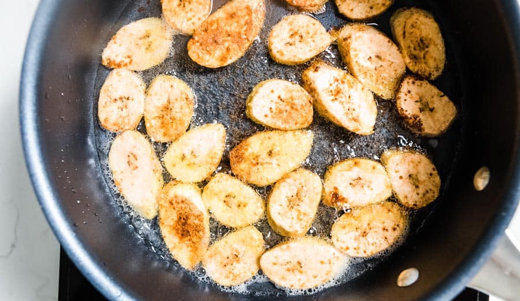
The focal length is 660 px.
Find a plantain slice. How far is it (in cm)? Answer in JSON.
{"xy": [184, 222], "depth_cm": 40.6}
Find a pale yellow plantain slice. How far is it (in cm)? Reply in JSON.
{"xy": [303, 263], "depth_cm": 40.5}
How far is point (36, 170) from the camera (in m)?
0.351
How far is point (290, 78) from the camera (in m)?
0.417
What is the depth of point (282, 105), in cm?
40.7
